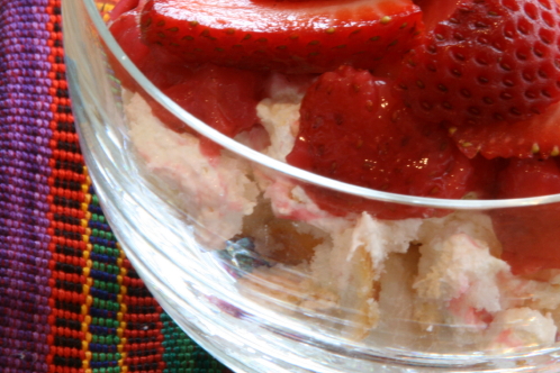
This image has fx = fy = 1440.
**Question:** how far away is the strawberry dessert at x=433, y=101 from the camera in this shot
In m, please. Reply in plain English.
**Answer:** The camera sees the strawberry dessert at x=433, y=101 at a depth of 0.185 m.

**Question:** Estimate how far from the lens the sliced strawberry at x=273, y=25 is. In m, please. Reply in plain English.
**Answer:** Measured from the camera, the sliced strawberry at x=273, y=25 is 0.192 m away.

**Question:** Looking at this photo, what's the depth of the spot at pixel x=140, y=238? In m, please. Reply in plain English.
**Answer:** Along the camera's viewing axis, the spot at pixel x=140, y=238 is 0.198 m out.

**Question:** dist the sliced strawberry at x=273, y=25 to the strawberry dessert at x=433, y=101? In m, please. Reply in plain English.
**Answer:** Between the sliced strawberry at x=273, y=25 and the strawberry dessert at x=433, y=101, the distance is 0.025 m.

